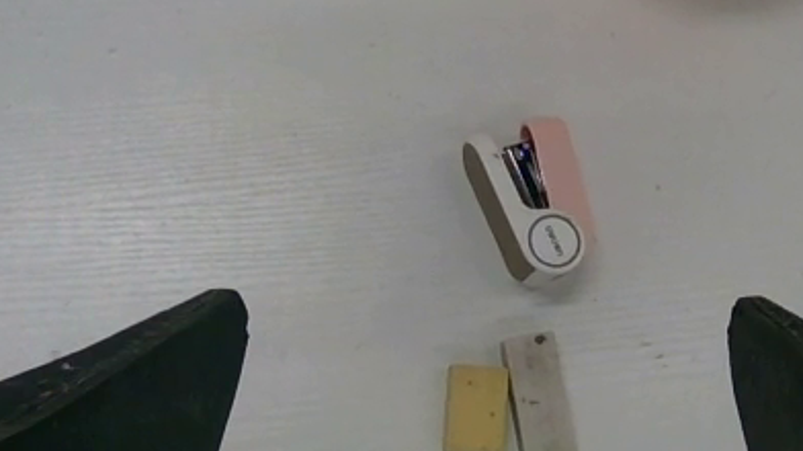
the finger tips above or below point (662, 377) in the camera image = above
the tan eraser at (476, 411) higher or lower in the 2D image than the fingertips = lower
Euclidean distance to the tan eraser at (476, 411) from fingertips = 15.3 centimetres
